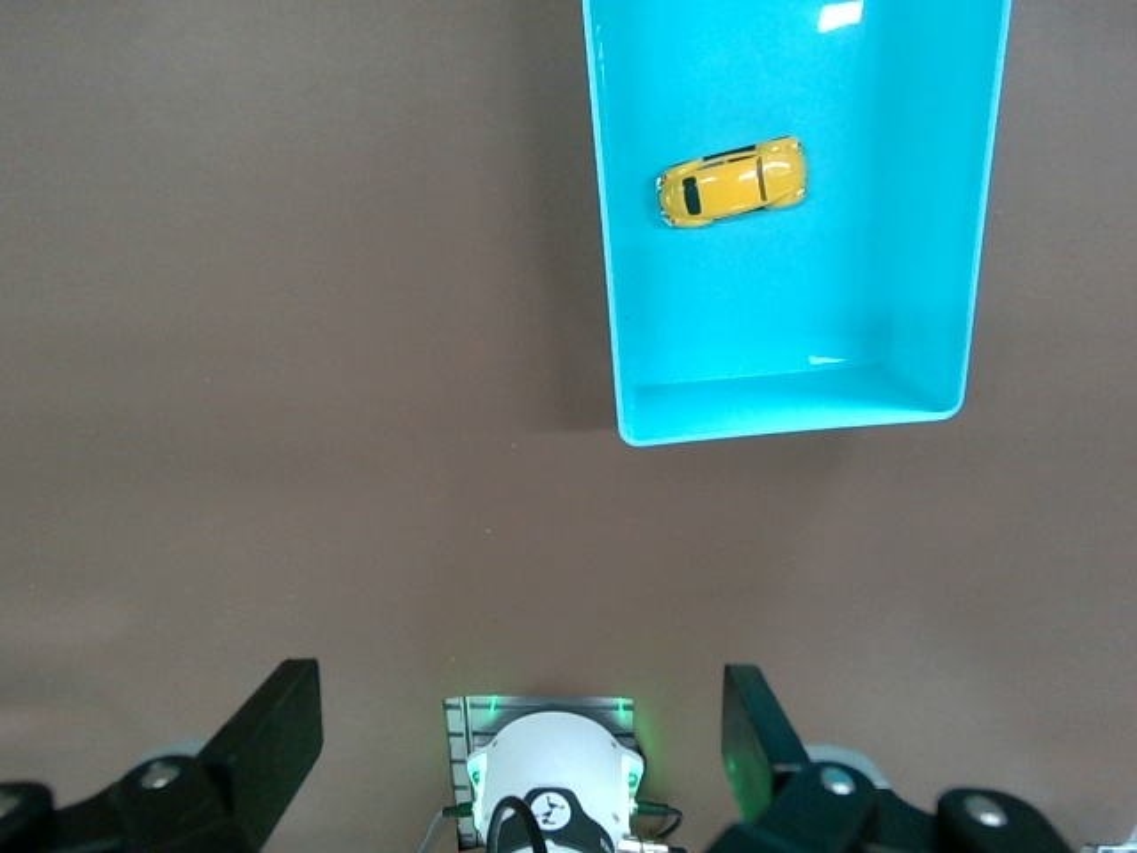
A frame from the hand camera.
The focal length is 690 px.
Judging from the image, the yellow beetle car at pixel [759, 176] is about 4.1 inches long.
The yellow beetle car at pixel [759, 176] is roughly 1.7 inches across.
